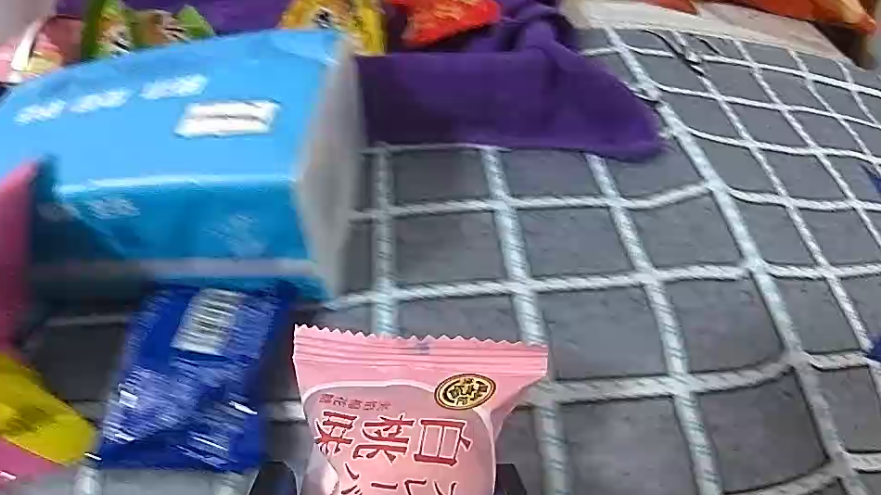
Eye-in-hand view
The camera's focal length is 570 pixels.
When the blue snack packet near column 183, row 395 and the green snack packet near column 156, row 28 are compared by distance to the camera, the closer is the blue snack packet.
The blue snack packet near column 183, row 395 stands 0.6 inches high.
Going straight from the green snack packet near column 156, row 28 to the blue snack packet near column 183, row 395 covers 8.5 inches.
